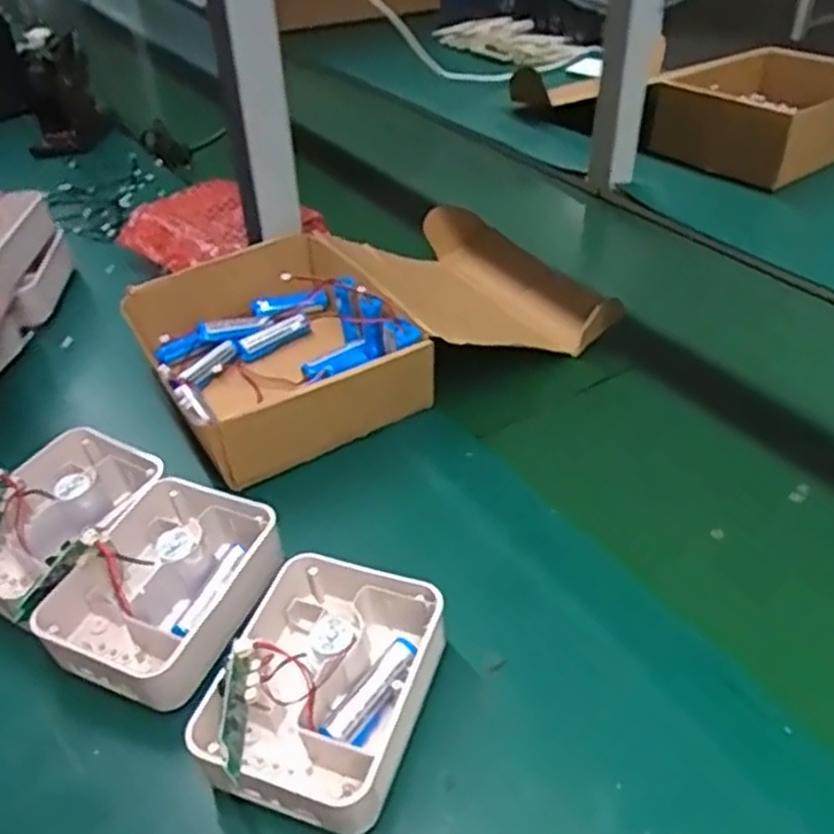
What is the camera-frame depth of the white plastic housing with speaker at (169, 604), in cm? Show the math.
Edges: (226, 492), (93, 683)
Real span across the view ≈ 14.3 cm
Apparent span = sqrt((226 - 93)^2 + (683 - 492)^2) = 233 px
Focal length ≈ 790 px
Depth = focal length * real span / apparent span = 790 * 14.3 / 233 = 48.5 cm
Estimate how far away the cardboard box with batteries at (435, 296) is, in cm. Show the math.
Edges: (212, 463), (618, 299)
Real span across the view ≈ 38.3 cm
Apparent span = sqrt((618 - 212)^2 + (463 - 299)^2) = 438 px
Depth = focal length * real span / apparent span = 790 * 38.3 / 438 = 69.1 cm
